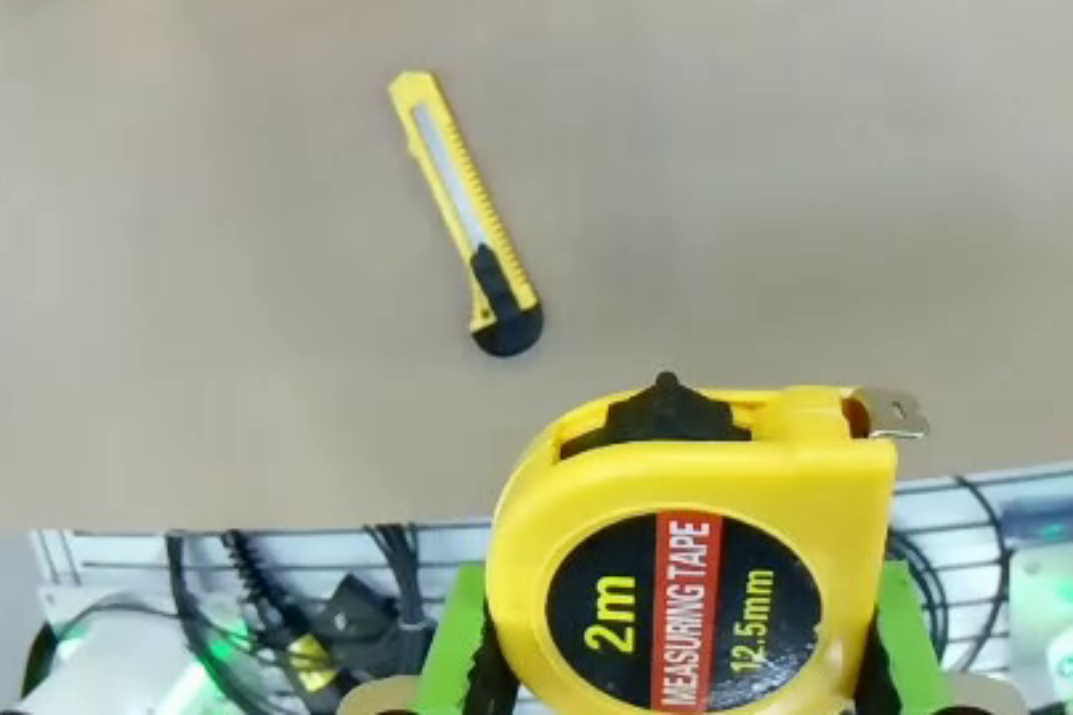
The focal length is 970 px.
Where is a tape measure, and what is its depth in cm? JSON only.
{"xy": [686, 546], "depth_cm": 11.5}
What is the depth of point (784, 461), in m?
0.11
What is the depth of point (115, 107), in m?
0.47
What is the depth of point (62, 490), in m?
0.54
